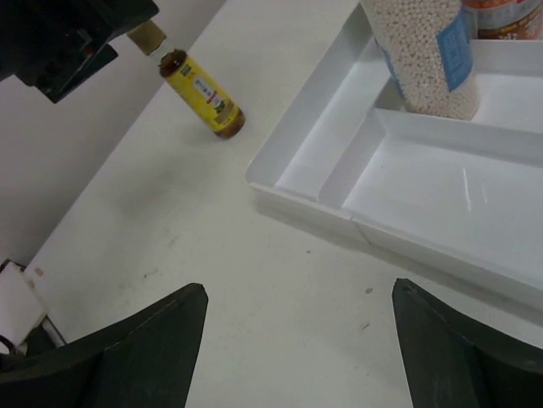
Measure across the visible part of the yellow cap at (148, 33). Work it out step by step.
Physical span ≈ 2.7 cm
Opposite edges: (136, 45), (157, 26)
Apparent span = √((157 - 136)² + (45 - 26)²) = 28 px
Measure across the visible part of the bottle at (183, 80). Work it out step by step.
Physical span ≈ 3.7 cm
Opposite edges: (175, 89), (200, 66)
Apparent span = √((200 - 175)² + (89 - 66)²) = 34 px
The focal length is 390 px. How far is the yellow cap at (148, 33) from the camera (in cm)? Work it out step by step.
Distance from the camera = focal length × physical span / apparent span = 390 × 2.7 / 28 = 37.6 cm
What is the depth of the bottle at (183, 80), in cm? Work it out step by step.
Distance from the camera = focal length × physical span / apparent span = 390 × 3.7 / 34 = 42.4 cm
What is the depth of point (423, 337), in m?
0.107
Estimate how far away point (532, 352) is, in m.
0.077
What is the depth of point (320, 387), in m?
0.281
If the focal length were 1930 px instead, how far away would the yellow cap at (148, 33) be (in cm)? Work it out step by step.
Distance from the camera = focal length × physical span / apparent span = 1930 × 2.7 / 28 = 186.1 cm
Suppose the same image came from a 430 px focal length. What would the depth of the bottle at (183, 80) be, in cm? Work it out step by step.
Distance from the camera = focal length × physical span / apparent span = 430 × 3.7 / 34 = 46.8 cm
